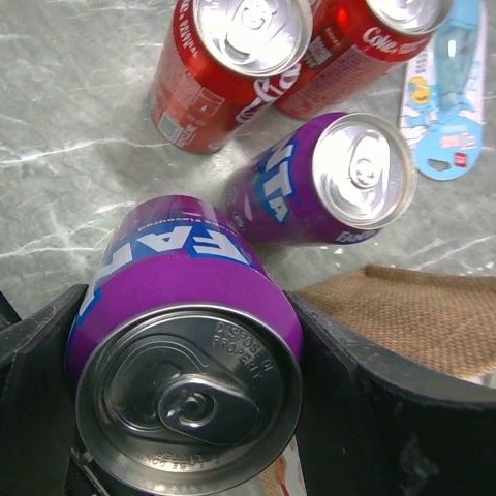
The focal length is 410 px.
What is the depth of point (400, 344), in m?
0.178
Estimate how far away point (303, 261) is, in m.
0.300
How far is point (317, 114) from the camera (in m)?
0.288
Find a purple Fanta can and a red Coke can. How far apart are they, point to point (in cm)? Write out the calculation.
Purple Fanta can: at (336, 181), depth ≈ 18.1 cm
Red Coke can: at (233, 52), depth ≈ 17.1 cm
Difference in the image plane ≈ 7.1 cm
Depth difference = 18.1 - 17.1 = 1.0 cm
Straight-line distance = √(difference in the image plane² + depth difference²) = √(7.1² + 1.0²) = 7.2 cm
